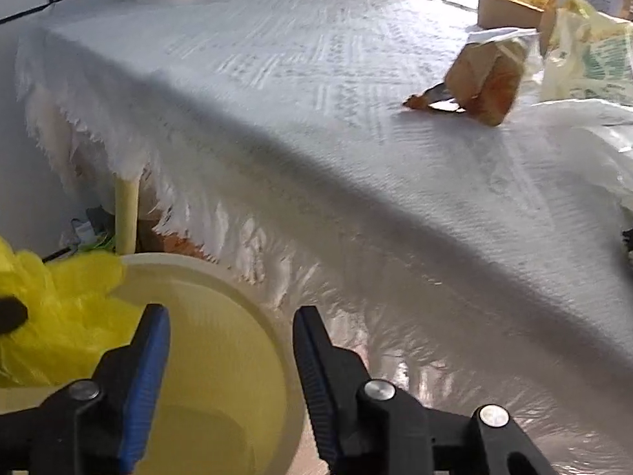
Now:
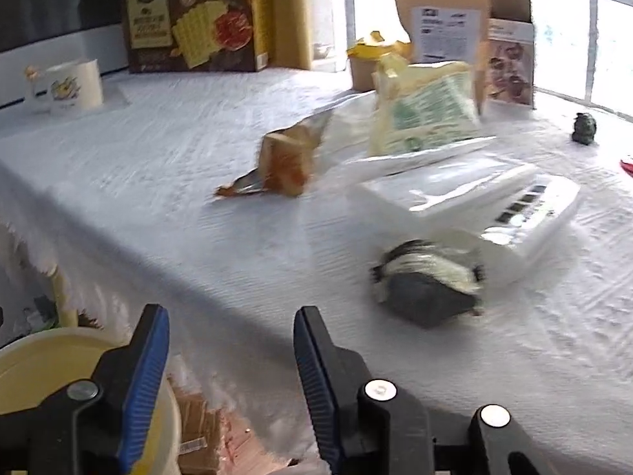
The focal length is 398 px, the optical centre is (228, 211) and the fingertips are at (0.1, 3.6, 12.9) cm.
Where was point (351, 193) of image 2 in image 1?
[554, 136]
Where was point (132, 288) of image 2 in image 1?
[305, 212]
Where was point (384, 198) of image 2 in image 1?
[620, 150]
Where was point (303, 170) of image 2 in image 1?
[514, 96]
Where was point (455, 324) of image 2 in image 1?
out of view
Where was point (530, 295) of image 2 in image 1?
out of view
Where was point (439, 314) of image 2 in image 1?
out of view
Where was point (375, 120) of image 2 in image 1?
[559, 61]
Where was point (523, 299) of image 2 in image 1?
out of view
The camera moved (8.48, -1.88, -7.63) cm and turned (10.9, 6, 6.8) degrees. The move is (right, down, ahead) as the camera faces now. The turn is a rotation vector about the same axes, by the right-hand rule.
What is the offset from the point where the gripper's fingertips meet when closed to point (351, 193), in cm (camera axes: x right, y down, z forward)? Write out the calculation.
Match in image 1: (554, 136)
Lens distortion: too large to triangulate
Estimated depth ≈ 26.2 cm
Right of the camera ≈ 8.4 cm
Down from the camera ≈ -1.2 cm
Offset = (right, down, depth) - fingertips = (8.4, -1.2, 26.2) - (0.1, 3.6, 12.9) = (8.3, -4.8, 13.3) cm
Would the fingertips close on that exact spot? no
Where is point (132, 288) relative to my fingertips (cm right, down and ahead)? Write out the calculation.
Match in image 1: (305, 212)
Lens distortion: small
Corrected for the turn = (305, 212) rotated by (-10.9, -6, -6.8) degrees = (267, 281)
Shift in x = 267 - 132 = 135 px
Pixels from centre = 267 - 228 = 39 px
Depth = (focal length × move right - pixels from centre × move ahead) / shift = (398 × 8.48 - 39 × (-7.63)) / 135 = (3375.04 - (-297.57)) / 135 = 3672.61 / 135 = 27.2 cm
Right of the camera ≈ -6.8 cm
Down from the camera ≈ 5.5 cm
Offset = (right, down, depth) - fingertips = (-6.8, 5.5, 27.2) - (0.1, 3.6, 12.9) = (-6.9, 1.9, 14.3) cm
Would the fingertips close on that exact spot? no
